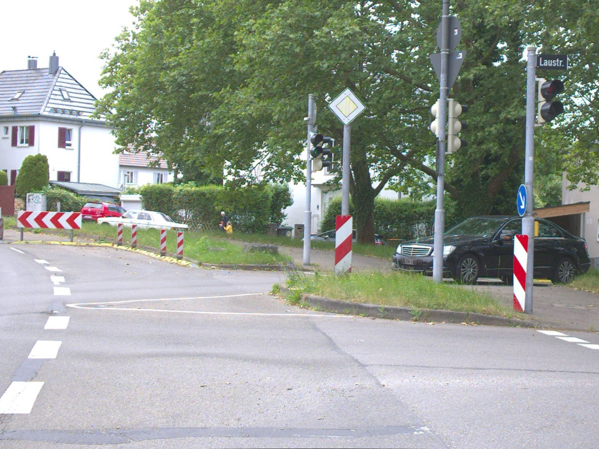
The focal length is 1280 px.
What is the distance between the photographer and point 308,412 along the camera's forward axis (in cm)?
924

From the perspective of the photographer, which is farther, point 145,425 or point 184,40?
point 184,40

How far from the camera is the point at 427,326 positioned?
15.6 metres

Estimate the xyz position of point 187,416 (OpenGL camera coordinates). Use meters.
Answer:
(-0.78, -1.33, -8.95)

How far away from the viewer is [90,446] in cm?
789

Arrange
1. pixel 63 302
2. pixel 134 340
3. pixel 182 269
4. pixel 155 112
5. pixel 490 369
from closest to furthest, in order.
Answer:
pixel 490 369 → pixel 134 340 → pixel 63 302 → pixel 182 269 → pixel 155 112

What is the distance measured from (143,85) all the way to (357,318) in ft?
101

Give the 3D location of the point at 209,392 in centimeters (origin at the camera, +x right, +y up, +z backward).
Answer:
(-70, -129, -997)

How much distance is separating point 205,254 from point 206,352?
55.7 ft

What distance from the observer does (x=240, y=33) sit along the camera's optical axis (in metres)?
42.3

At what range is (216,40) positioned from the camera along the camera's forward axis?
40.9 meters

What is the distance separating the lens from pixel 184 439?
811 cm

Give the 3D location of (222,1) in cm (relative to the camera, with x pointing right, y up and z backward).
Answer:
(-247, 708, -4103)

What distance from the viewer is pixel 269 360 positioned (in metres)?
11.8

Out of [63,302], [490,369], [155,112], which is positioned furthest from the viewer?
[155,112]

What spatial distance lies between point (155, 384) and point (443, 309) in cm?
640

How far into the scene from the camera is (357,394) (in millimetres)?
9921

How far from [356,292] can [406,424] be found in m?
8.44

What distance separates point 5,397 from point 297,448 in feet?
9.12

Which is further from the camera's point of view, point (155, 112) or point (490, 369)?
point (155, 112)

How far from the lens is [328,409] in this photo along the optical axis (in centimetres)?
931

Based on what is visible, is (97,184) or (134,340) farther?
(97,184)

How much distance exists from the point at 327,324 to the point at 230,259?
12.9 m
